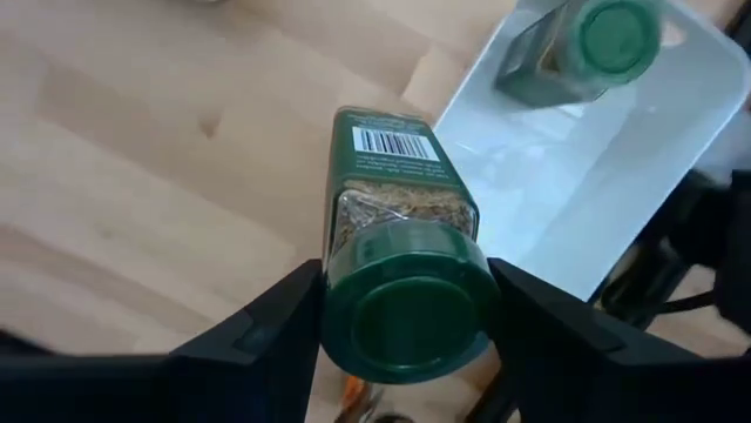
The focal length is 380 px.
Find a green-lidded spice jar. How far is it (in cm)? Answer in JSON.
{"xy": [399, 223], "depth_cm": 9.3}
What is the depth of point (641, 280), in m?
0.308
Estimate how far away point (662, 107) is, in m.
0.260
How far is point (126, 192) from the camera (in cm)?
30.4
